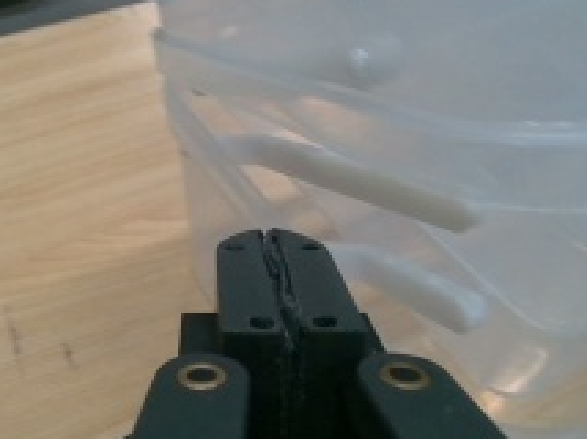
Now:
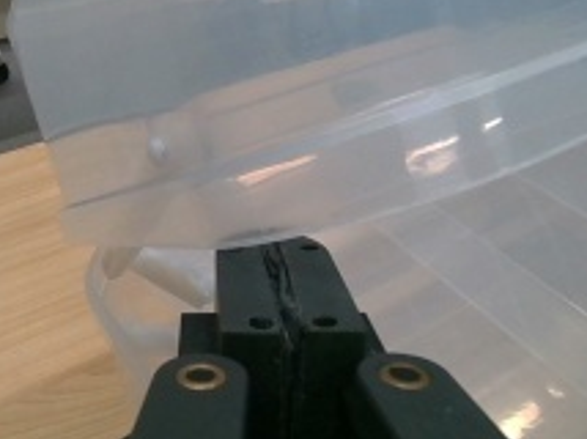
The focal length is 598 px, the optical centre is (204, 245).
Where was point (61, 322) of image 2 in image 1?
[121, 174]
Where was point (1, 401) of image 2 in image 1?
[64, 239]
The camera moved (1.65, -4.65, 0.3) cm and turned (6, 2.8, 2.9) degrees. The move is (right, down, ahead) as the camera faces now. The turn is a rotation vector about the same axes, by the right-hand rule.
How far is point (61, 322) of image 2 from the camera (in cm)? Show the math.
In image 1: (121, 174)
Lens distortion: small
Corrected for the turn = (121, 174) rotated by (-6, -2.8, -2.9) degrees = (90, 242)
Disparity in y = 242 − 322 = -80 px
Pixels from centre = 242 − 245 = -3 px
Depth = (focal length × move down − pixels from centre × move ahead) ÷ disparity = (598 × (-4.65) − (-3) × 0.3) ÷ (-80) = (-2780.7 − (-0.9)) ÷ (-80) = -2779.8 ÷ (-80) = 34.7 cm
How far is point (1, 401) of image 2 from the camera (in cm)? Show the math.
In image 1: (64, 239)
Lens distortion: small
Corrected for the turn = (64, 239) rotated by (-6, -2.8, -2.9) degrees = (33, 310)
Disparity in y = 310 − 401 = -91 px
Pixels from centre = 310 − 245 = 65 px
Depth = (focal length × move down − pixels from centre × move ahead) ÷ disparity = (598 × (-4.65) − 65 × 0.3) ÷ (-91) = (-2780.7 − 19.5) ÷ (-91) = -2800.2 ÷ (-91) = 30.8 cm
